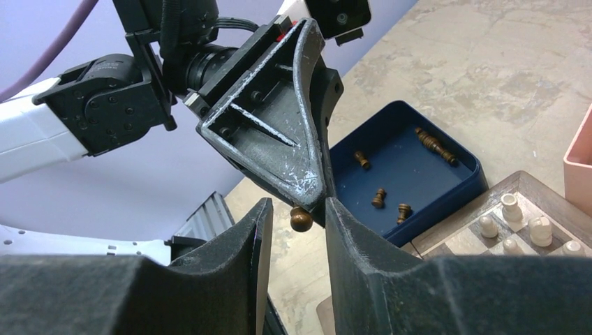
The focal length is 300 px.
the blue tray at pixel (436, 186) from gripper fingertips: 30.4 cm
